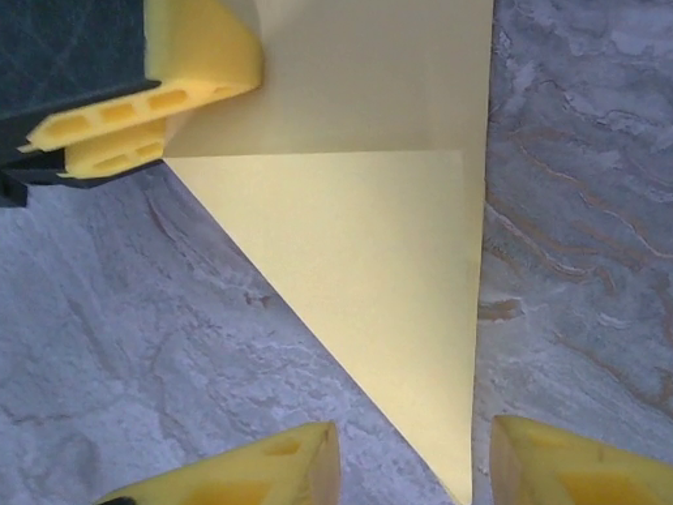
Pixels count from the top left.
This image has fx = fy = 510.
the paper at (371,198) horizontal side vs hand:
left
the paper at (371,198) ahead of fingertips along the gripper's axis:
3.3 inches
